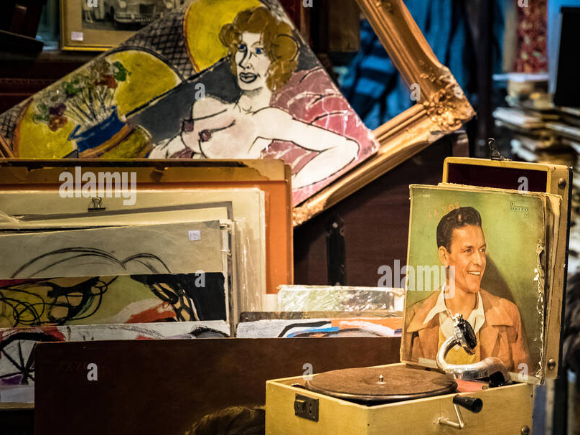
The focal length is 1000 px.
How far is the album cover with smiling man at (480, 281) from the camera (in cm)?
197.9
